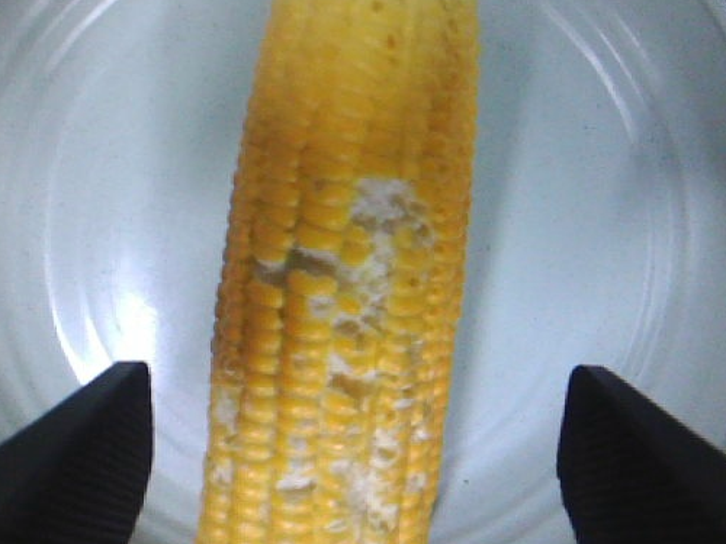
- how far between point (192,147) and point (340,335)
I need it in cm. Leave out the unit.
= 6.9
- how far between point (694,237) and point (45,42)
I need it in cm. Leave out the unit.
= 15.6
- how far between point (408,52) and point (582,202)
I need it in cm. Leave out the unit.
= 8.0
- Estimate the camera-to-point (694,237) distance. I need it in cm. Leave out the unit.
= 17.2
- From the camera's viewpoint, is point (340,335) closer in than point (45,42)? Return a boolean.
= true
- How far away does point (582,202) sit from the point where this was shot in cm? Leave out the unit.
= 17.6
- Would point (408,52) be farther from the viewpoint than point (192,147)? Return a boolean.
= false
